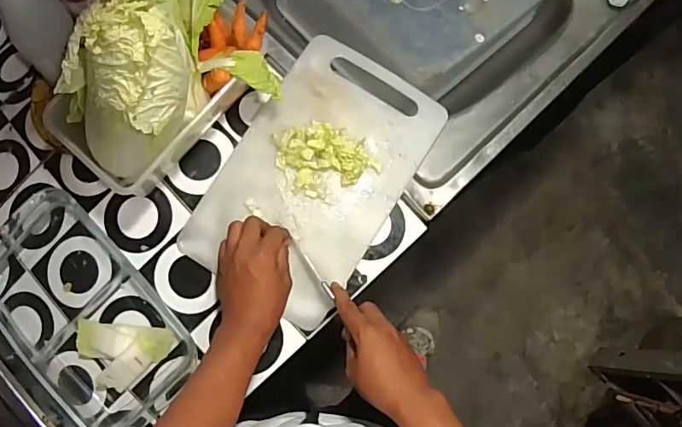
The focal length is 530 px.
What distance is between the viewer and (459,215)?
150.2 centimetres

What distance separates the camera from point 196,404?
418mm

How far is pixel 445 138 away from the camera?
2.164 feet

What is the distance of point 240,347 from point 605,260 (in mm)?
1398

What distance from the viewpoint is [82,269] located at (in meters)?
0.574

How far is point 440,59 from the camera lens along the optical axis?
0.651 m

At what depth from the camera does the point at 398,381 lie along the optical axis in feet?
1.590

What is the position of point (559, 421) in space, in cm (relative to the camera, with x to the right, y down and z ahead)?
(67.7, 60.5, 141.3)

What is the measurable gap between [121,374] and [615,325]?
4.934 ft

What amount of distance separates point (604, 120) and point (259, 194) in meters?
1.440

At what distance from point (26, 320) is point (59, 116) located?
250 millimetres

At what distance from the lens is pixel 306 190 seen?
2.025 ft

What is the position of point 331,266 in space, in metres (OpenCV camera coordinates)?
(-0.011, 0.062, 0.614)

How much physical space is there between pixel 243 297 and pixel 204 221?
13.2 cm

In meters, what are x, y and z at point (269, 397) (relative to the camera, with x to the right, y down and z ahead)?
(-0.181, 0.464, 1.273)

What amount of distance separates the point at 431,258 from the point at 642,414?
0.794m

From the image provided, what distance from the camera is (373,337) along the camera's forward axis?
51.7 centimetres

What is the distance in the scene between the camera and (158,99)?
453mm
